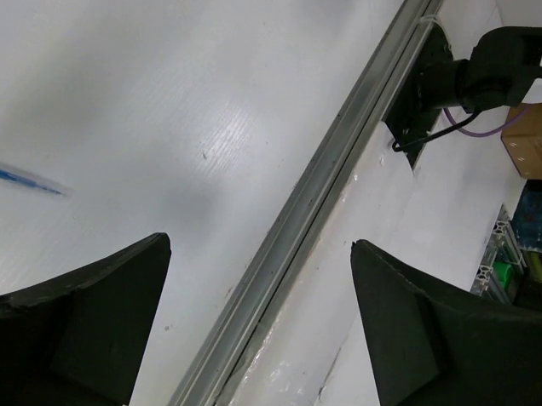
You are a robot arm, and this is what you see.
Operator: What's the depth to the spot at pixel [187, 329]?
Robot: 31.5 cm.
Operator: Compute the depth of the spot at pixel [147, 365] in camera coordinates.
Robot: 29.4 cm.
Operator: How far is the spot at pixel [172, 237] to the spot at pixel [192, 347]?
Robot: 11.3 cm.
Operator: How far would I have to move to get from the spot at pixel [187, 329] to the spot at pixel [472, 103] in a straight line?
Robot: 43.4 cm.
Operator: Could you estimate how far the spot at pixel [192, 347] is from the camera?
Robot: 32.0 cm.
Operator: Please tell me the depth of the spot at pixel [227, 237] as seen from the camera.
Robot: 33.1 cm.
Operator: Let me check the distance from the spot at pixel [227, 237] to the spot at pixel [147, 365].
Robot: 13.4 cm.
